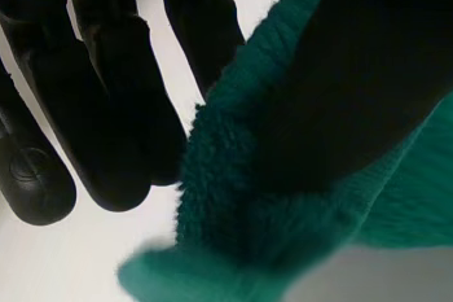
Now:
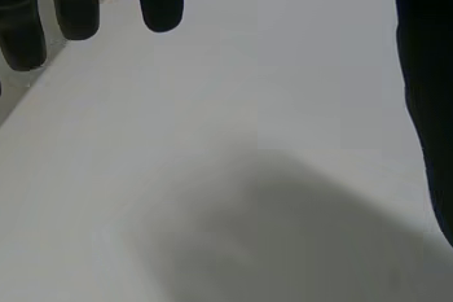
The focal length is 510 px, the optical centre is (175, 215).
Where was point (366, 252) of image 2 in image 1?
out of view
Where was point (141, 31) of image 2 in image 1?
hidden
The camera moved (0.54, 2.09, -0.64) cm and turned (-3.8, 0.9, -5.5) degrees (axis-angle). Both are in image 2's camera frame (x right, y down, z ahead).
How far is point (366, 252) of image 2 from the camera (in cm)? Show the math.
Same point in image 1: out of view, so can't triangulate
Estimated depth ~ 19.7 cm
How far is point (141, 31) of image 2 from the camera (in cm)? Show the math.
Same point in image 1: hidden, so can't triangulate
Estimated depth ~ 48.4 cm
